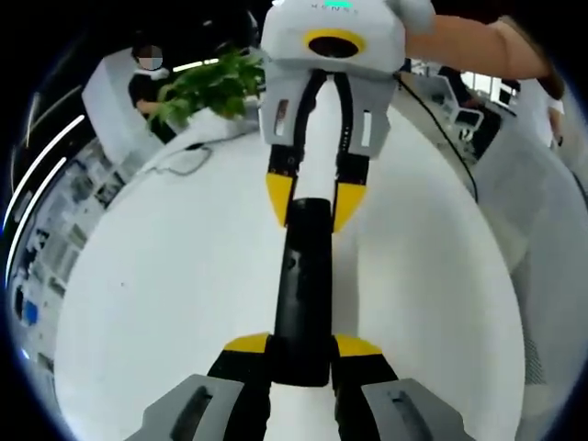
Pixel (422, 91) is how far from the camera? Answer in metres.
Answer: 2.656m from the camera.
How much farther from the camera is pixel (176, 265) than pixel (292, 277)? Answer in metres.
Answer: Roughly 0.112m farther from the camera.
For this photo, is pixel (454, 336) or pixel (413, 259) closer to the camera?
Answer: Pixel (454, 336) is closest.
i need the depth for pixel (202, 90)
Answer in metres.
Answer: The camera is 0.345m from pixel (202, 90).
